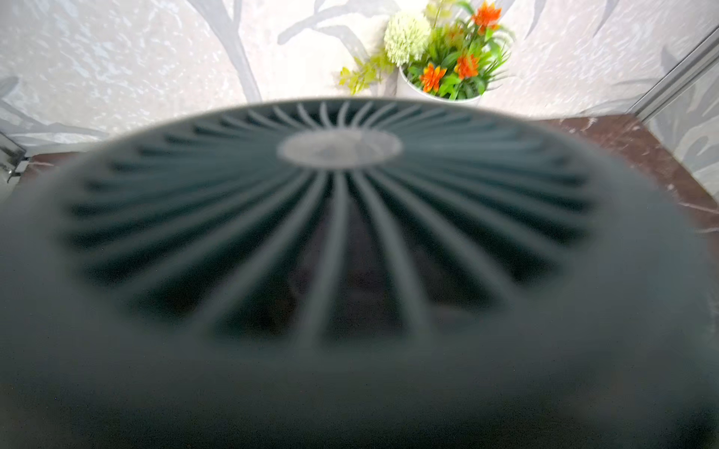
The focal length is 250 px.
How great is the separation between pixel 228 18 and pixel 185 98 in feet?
0.457

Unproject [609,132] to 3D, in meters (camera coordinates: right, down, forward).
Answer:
(0.504, -0.170, 0.503)

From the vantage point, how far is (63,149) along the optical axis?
399 millimetres

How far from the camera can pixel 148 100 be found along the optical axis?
38.3cm

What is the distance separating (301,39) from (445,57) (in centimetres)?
19.7

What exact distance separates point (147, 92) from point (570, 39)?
674mm

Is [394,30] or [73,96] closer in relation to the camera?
[394,30]

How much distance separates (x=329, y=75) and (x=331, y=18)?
0.238ft

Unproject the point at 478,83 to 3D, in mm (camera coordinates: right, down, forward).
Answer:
(154, -167, 321)

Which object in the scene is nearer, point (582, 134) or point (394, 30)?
point (394, 30)

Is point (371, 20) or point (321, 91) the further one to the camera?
point (321, 91)

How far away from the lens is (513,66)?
44.0 cm

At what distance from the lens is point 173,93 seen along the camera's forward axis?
0.381 metres

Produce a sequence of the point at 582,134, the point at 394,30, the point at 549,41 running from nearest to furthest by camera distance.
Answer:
the point at 394,30 < the point at 549,41 < the point at 582,134

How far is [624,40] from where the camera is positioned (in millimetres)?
433

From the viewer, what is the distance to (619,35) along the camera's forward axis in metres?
0.425

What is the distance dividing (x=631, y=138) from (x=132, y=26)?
0.847 meters

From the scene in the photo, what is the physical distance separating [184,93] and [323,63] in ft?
0.712

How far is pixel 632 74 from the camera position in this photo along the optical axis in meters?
0.493

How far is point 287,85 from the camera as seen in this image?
402 mm

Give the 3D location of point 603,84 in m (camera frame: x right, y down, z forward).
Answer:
(0.491, -0.260, 0.503)

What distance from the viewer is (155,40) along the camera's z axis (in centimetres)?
32.4

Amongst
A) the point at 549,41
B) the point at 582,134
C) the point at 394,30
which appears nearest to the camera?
the point at 394,30
